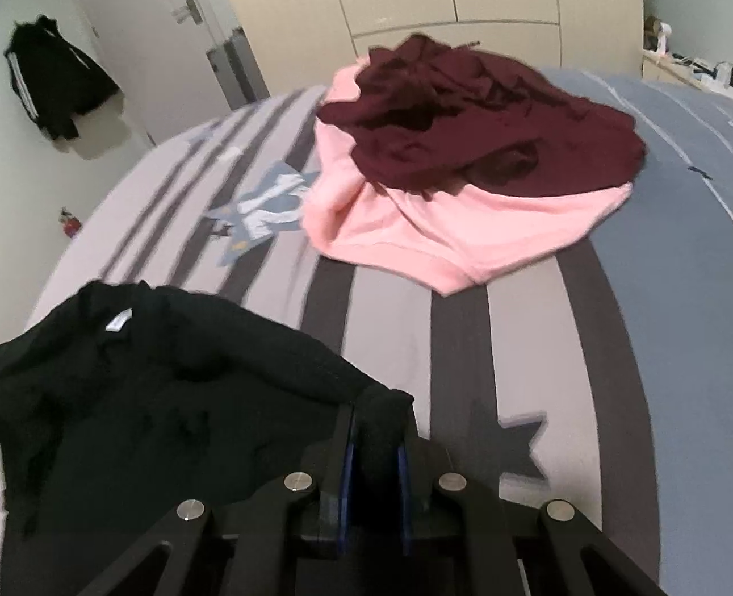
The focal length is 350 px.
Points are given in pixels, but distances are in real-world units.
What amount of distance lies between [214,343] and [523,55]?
1470mm

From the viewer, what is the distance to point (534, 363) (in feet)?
0.688

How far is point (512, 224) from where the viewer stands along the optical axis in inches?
11.15

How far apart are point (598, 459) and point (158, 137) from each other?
2.941m

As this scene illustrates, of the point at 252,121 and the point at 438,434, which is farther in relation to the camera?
the point at 252,121

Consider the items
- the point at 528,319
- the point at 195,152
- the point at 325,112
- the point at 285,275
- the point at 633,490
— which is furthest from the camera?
the point at 195,152

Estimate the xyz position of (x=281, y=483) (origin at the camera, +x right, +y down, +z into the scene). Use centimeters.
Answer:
(-1.8, 3.9, 6.6)

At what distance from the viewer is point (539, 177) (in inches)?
12.16

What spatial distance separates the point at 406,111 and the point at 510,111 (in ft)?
0.407

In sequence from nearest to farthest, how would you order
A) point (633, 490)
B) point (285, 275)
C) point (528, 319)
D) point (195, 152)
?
point (633, 490)
point (528, 319)
point (285, 275)
point (195, 152)

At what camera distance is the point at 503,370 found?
0.697ft

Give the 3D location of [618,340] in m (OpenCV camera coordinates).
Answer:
(0.178, 0.027, 0.202)

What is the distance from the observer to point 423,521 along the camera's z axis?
0.189ft

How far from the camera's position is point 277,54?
1.158m

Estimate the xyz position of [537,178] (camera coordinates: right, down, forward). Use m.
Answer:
(0.170, -0.123, 0.308)

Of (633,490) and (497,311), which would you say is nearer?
(633,490)

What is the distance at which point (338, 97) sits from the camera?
1.640 feet

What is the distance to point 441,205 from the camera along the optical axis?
0.308m

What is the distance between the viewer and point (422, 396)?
21.5cm

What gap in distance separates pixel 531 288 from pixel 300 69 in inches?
55.22

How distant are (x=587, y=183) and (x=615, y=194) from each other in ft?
0.102

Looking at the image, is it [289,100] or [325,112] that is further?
[289,100]
